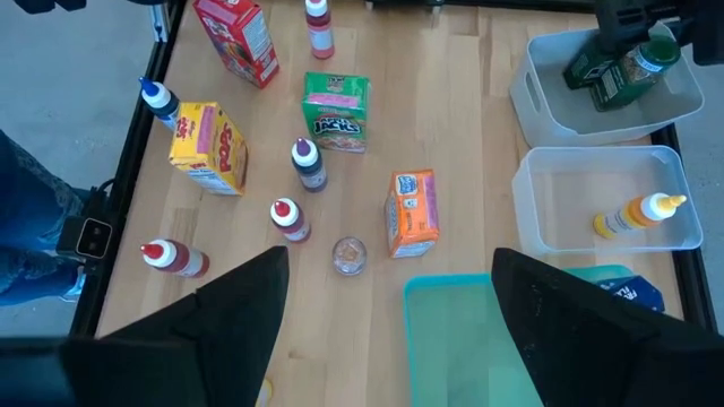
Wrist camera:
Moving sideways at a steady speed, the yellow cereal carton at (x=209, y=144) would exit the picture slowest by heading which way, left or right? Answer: right
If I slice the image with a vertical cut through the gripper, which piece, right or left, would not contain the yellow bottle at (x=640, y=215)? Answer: left
